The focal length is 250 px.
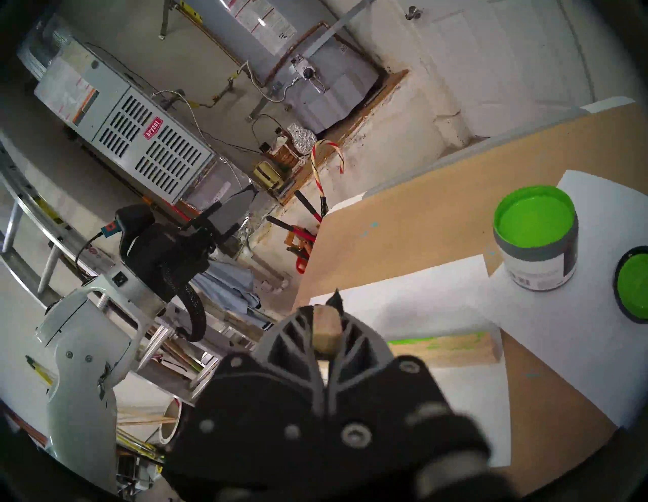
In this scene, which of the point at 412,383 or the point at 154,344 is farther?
the point at 154,344

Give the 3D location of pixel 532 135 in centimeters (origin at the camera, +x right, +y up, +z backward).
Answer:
(31.3, 16.1, -30.6)

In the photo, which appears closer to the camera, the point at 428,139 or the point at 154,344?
the point at 154,344

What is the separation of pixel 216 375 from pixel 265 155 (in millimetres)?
1806

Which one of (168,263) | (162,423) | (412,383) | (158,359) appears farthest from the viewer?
(162,423)

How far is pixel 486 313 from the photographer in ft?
0.763

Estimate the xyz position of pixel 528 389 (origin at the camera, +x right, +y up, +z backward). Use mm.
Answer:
(175, -122, -168)

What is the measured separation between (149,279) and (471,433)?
0.294m

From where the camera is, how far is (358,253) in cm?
42.8

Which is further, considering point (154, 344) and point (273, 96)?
point (273, 96)

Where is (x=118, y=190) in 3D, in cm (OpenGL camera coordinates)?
(-130.0, 35.0, -140.9)

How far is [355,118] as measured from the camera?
4.731 ft

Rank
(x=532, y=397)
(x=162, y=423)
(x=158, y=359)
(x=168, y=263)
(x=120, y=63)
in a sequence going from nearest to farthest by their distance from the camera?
1. (x=532, y=397)
2. (x=168, y=263)
3. (x=120, y=63)
4. (x=158, y=359)
5. (x=162, y=423)

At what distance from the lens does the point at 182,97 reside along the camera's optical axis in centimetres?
110.8

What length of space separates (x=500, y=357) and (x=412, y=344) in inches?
3.21

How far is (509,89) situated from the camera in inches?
39.30

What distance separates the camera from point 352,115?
1.501 meters

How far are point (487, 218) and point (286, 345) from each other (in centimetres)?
31.0

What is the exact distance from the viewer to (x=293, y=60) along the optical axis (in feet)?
4.057

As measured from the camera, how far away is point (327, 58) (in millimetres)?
1282

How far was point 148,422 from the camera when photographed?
5.023ft

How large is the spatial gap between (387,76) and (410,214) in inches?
63.97

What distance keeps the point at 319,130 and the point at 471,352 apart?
66.76 inches
